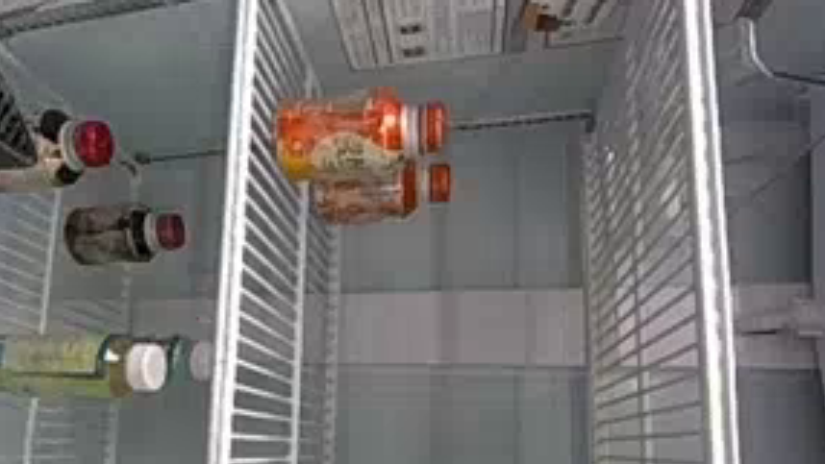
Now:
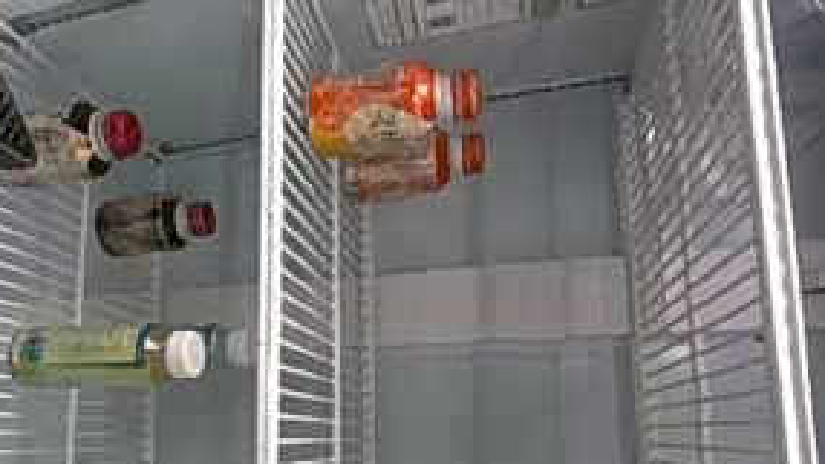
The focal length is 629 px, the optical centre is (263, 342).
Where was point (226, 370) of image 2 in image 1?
[190, 382]
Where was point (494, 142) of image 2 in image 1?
[459, 173]
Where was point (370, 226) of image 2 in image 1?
[339, 245]
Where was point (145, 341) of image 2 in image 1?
[106, 353]
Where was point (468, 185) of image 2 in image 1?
[435, 212]
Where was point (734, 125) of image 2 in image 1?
[681, 173]
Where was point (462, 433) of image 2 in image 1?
[420, 455]
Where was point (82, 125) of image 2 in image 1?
[52, 133]
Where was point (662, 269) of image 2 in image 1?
[616, 304]
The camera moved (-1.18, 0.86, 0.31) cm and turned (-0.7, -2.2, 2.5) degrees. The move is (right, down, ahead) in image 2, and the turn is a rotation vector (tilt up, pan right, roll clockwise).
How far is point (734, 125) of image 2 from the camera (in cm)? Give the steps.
Match in image 1: (681, 173)
Lens distortion: small
Without the rotation = (681, 173) rotated by (0.7, 2.2, -2.5) degrees = (710, 141)
Disparity in x = 710 - 734 = -24 px
Pixels from centre = 710 - 263 = 447 px
Depth = (focal length * move right - pixels from centre * move ahead) / disparity = (629 * (-1.18) - 447 * 0.31) / (-24) = (-742.22 - 138.57) / (-24) = -880.79 / (-24) = 36.7 cm
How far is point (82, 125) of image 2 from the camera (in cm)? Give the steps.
Match in image 1: (52, 133)
Lens distortion: small
Without the rotation = (52, 133) rotated by (0.7, 2.2, -2.5) degrees = (69, 136)
Disparity in x = 69 - 82 = -13 px
Pixels from centre = 69 - 263 = -194 px
Depth = (focal length * move right - pixels from centre * move ahead) / disparity = (629 * (-1.18) - (-194) * 0.31) / (-13) = (-742.22 - (-60.14)) / (-13) = -682.08 / (-13) = 52.5 cm
